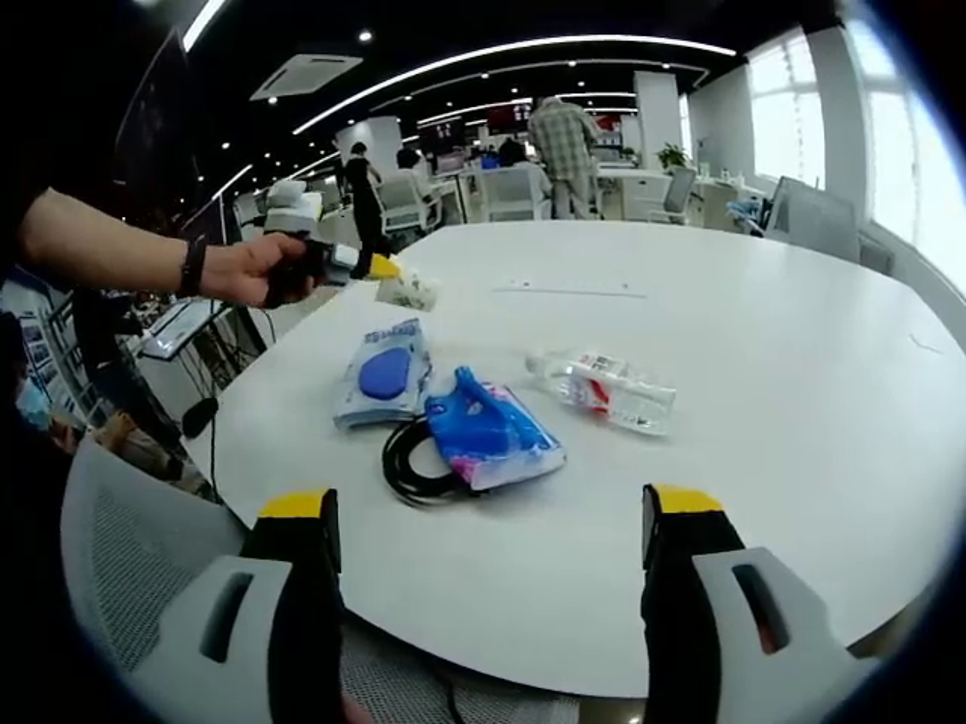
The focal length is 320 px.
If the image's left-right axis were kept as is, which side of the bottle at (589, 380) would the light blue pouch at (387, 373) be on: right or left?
left
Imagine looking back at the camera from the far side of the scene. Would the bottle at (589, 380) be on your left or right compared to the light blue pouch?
left
